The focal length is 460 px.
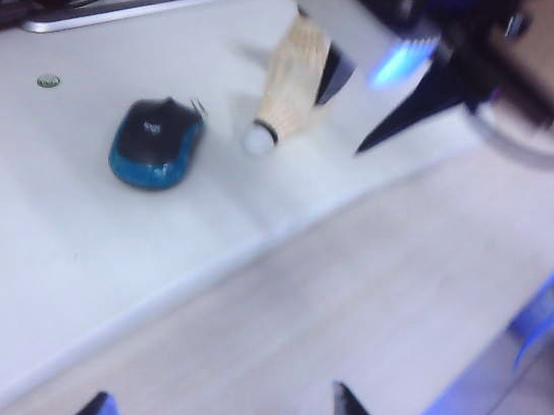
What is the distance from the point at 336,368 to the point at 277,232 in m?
0.11

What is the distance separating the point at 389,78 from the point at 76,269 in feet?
0.71

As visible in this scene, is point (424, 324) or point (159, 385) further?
point (424, 324)

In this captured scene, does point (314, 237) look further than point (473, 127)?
No

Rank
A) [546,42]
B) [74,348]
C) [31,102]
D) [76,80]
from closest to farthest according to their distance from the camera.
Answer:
[74,348], [31,102], [76,80], [546,42]

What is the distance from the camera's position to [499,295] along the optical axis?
0.42 meters

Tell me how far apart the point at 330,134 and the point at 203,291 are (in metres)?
0.18

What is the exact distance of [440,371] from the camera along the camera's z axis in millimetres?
357

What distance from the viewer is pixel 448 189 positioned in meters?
0.50

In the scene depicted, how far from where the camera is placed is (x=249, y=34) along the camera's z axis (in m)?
0.52

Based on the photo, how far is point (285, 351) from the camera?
341mm

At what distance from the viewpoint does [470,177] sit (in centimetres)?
51.9

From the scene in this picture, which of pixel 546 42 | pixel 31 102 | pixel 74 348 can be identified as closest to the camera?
pixel 74 348

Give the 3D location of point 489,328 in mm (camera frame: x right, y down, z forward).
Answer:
(178, 102, 392)

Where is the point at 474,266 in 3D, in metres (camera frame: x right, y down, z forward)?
(0.184, 0.055, 0.435)

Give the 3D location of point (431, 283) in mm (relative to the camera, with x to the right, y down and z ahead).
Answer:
(136, 68, 410)

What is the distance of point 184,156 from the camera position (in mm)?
339

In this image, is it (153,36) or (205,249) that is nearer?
(205,249)

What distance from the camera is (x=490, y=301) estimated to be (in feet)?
1.35

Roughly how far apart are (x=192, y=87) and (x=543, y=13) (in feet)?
1.40

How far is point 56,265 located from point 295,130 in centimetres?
23.0

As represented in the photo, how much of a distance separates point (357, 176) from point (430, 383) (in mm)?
172

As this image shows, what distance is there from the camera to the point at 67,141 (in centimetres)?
35.9
